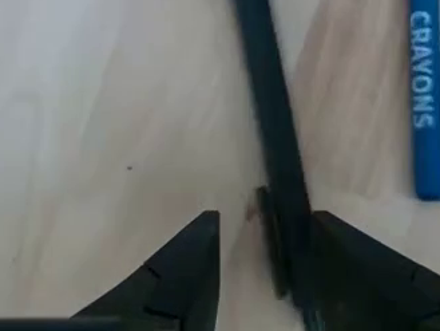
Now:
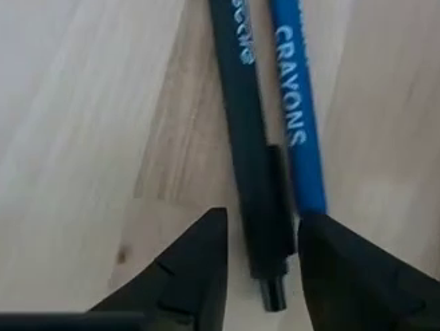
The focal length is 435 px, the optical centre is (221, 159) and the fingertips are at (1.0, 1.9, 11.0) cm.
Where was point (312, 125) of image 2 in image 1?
[439, 109]
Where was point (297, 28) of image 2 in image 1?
[434, 15]
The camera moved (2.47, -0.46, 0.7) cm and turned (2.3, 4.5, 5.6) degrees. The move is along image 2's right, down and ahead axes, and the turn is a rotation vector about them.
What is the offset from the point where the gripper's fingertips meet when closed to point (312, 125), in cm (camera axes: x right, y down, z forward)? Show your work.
Match in image 1: (439, 109)
Lens distortion: small
Without the rotation = (439, 109) rotated by (-2.3, -4.5, -5.6) degrees = (392, 109)
Parallax in x = 392 - 312 = 80 px
Pixels from centre = 392 - 221 = 171 px
Depth = (focal length * move right - pixels from centre * move ahead) / parallax = (435 * 2.47 - 171 * 0.7) / 80 = (1074.45 - 119.7) / 80 = 954.75 / 80 = 11.9 cm
Right of the camera = (x - centre x) * depth / focal length = (312 - 221) * 11.9 / 435 = 2.5 cm
Down from the camera = (y - centre y) * depth / focal length = (125 - 159) * 11.9 / 435 = -0.9 cm
From the fingertips = (right, down, depth) - fingertips = (2.5, -0.9, 11.9) - (1.0, 1.9, 11.0) = (1.5, -2.8, 0.9) cm
Between the fingers? no
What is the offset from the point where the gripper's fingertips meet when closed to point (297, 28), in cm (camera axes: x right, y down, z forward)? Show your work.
Match in image 1: (434, 15)
Lens distortion: small
Without the rotation = (434, 15) rotated by (-2.3, -4.5, -5.6) degrees = (377, 21)
Parallax in x = 377 - 297 = 80 px
Pixels from centre = 377 - 221 = 156 px
Depth = (focal length * move right - pixels from centre * move ahead) / parallax = (435 * 2.47 - 156 * 0.7) / 80 = (1074.45 - 109.2) / 80 = 965.25 / 80 = 12.1 cm
Right of the camera = (x - centre x) * depth / focal length = (297 - 221) * 12.1 / 435 = 2.1 cm
Down from the camera = (y - centre y) * depth / focal length = (28 - 159) * 12.1 / 435 = -3.6 cm
From the fingertips = (right, down, depth) - fingertips = (2.1, -3.6, 12.1) - (1.0, 1.9, 11.0) = (1.1, -5.5, 1.1) cm
Between the fingers? no
